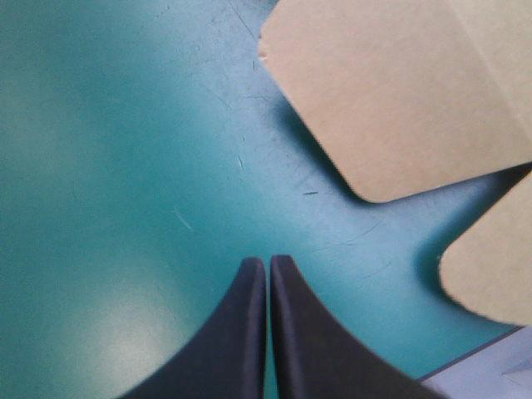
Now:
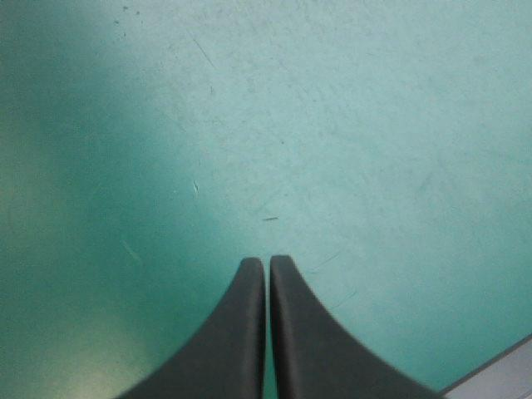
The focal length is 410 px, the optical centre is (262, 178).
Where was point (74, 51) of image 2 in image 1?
[121, 25]
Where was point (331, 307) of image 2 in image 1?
[366, 276]
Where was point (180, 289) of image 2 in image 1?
[228, 255]
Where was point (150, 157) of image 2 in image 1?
[197, 132]
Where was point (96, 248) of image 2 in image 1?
[151, 216]
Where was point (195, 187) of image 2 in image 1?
[240, 162]
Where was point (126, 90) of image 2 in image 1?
[172, 65]
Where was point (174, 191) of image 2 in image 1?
[221, 165]
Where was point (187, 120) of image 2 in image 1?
[231, 95]
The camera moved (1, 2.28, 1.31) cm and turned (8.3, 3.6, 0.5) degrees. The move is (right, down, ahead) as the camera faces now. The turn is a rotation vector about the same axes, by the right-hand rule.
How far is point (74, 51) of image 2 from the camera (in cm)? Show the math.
Match in image 1: (121, 25)
Lens distortion: small
Without the rotation = (121, 25) rotated by (-8.3, -3.6, -0.5) degrees = (97, 88)
Disparity in y = 88 − 51 = 37 px
Pixels from centre = 88 − 178 = -90 px
Depth = (focal length × move down − pixels from centre × move ahead) ÷ disparity = (410 × 2.28 − (-90) × 1.31) ÷ 37 = (934.8 − (-117.9)) ÷ 37 = 1052.7 ÷ 37 = 28.5 cm
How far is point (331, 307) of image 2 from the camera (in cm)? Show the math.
Match in image 1: (366, 276)
Lens distortion: small
Without the rotation = (366, 276) rotated by (-8.3, -3.6, -0.5) degrees = (344, 339)
Disparity in y = 339 − 307 = 32 px
Pixels from centre = 339 − 178 = 161 px
Depth = (focal length × move down − pixels from centre × move ahead) ÷ disparity = (410 × 2.28 − 161 × 1.31) ÷ 32 = (934.8 − 210.91) ÷ 32 = 723.89 ÷ 32 = 22.6 cm
